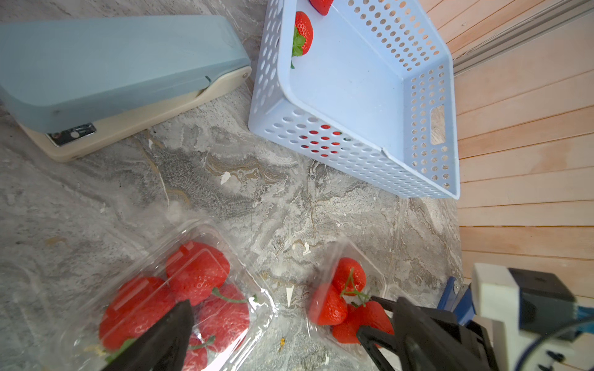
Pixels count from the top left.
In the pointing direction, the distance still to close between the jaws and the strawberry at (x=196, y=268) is 0.040 m.
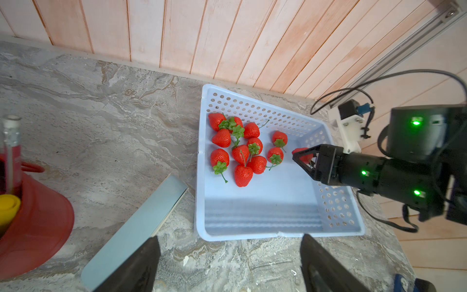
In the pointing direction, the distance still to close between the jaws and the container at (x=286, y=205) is 0.211 m.
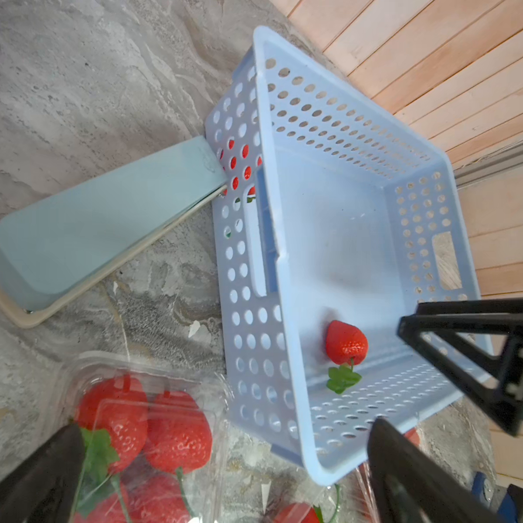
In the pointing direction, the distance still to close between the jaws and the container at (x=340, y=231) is 0.259 m.
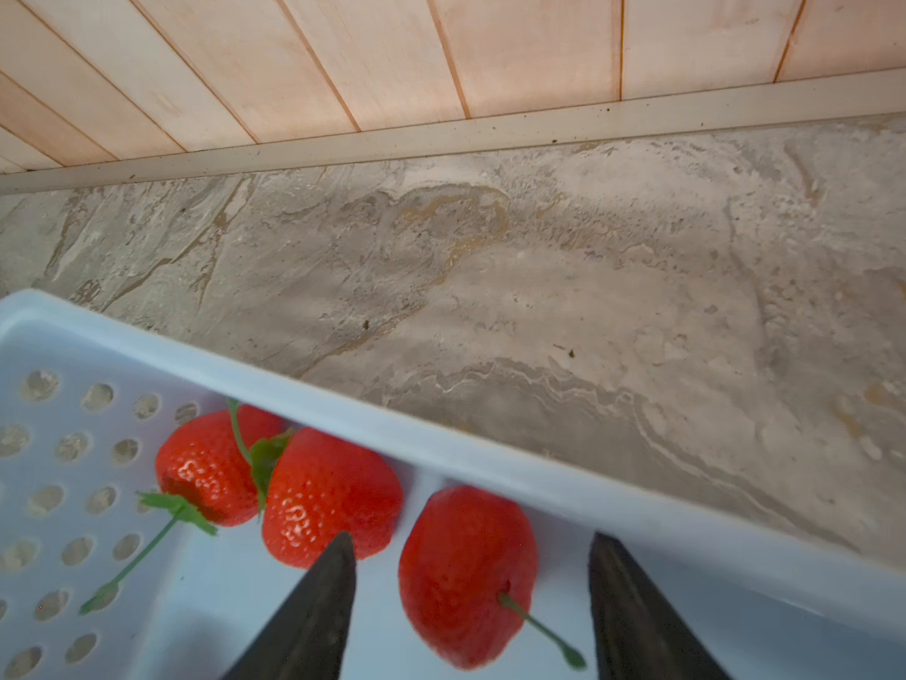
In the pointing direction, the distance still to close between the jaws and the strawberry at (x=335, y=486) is 0.026 m.
